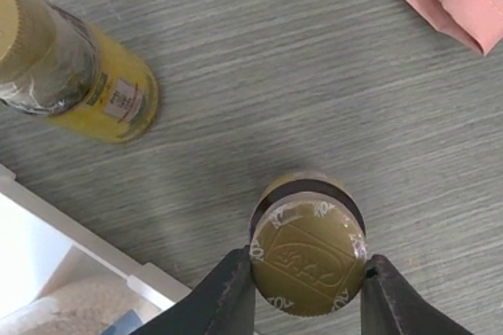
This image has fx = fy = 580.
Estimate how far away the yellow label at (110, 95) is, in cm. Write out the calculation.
Physical size ≈ 3.6 cm
Endpoints: (93, 137), (130, 52)
Size in the image = √((130 - 93)² + (137 - 52)²) = 93 px
Depth = focal length × physical size / size in the image = 580 × 3.6 / 93 = 22.5 cm
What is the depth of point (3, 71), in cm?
14.1
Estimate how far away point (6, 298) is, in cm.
28.0
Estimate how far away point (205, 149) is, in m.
0.290
